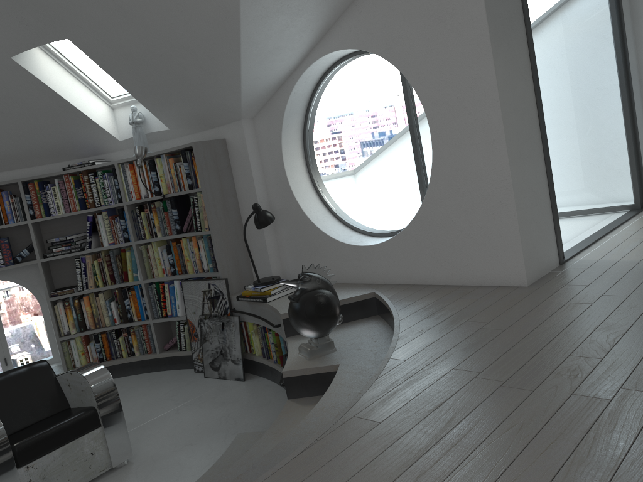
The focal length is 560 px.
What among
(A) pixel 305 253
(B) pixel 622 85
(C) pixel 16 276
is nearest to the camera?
(A) pixel 305 253

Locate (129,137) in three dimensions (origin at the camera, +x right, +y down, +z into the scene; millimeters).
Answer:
(-1842, -835, 5328)

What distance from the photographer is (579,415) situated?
183 cm

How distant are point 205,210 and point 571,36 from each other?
24.7 metres

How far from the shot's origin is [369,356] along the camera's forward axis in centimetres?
323

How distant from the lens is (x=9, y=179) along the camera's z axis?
5.43m

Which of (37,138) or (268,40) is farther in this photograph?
(37,138)

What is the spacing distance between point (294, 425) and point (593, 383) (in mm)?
1520

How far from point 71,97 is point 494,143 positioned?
3600 millimetres

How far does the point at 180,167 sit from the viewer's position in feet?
16.2

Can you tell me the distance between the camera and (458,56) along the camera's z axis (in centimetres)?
343

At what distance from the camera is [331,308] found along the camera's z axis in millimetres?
3342

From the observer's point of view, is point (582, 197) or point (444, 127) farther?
point (582, 197)

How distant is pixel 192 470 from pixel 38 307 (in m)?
28.8

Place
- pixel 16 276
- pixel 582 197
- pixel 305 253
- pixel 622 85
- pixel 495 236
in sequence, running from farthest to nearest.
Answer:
1. pixel 582 197
2. pixel 16 276
3. pixel 622 85
4. pixel 305 253
5. pixel 495 236

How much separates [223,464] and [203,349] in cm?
203

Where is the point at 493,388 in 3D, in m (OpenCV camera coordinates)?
(0.66, 0.63, 2.14)

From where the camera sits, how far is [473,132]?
11.4 feet

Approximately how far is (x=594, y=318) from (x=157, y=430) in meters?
3.02

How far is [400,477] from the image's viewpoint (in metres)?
1.67

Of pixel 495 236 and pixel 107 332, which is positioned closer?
pixel 495 236

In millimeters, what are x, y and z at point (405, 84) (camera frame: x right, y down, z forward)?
(3130, -5226, 20782)

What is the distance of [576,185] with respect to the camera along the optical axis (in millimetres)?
25396
